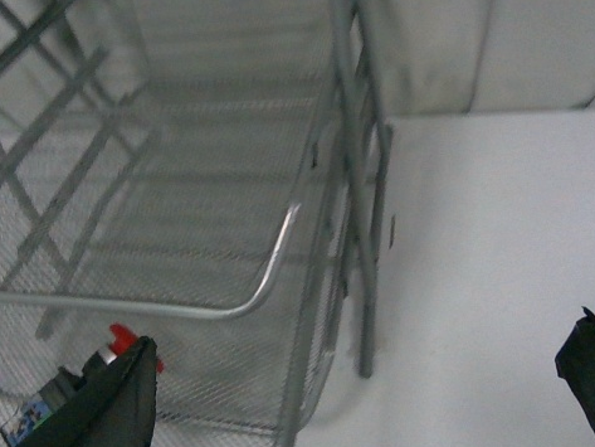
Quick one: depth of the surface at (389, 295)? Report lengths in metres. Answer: 0.398m or so.
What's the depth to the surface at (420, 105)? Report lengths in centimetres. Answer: Approximately 51.9cm.
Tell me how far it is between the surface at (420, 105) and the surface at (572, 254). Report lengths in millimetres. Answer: Around 214mm, point to point.
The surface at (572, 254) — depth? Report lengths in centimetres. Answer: Depth: 39.4cm.
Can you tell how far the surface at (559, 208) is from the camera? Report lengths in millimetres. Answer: Maybe 426mm.
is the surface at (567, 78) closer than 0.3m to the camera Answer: no
